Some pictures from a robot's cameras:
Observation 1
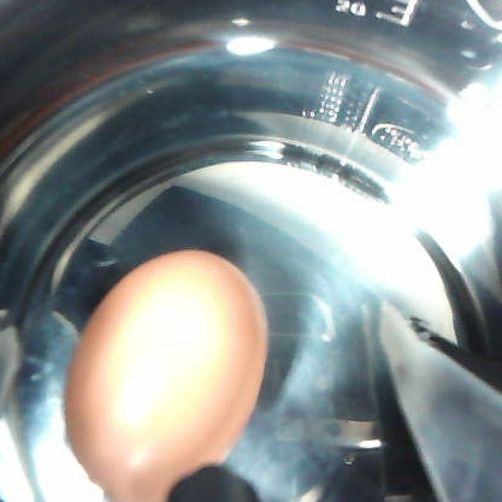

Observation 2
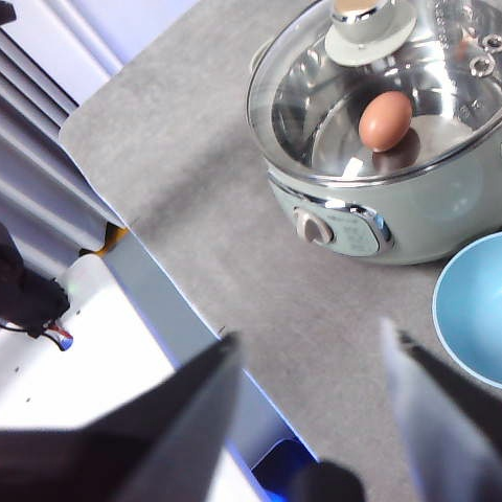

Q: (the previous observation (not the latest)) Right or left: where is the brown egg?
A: left
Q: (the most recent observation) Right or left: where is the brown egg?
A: right
